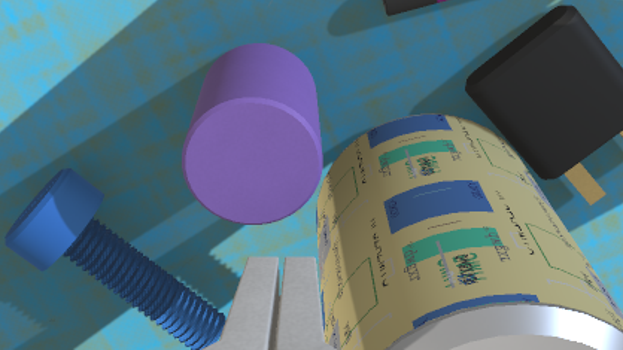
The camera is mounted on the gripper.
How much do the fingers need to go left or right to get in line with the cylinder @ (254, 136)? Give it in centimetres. 1.1 centimeters to the left
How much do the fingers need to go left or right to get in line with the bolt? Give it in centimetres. 6.2 centimeters to the left
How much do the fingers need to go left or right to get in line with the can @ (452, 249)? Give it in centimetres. 3.7 centimeters to the right
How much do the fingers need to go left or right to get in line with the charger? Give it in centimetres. 8.0 centimeters to the right
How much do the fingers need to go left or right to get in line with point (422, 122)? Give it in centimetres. 3.8 centimeters to the right
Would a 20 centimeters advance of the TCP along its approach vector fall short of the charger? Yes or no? no
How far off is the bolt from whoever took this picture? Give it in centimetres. 24.6 centimeters
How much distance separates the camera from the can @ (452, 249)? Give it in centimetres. 17.3 centimeters
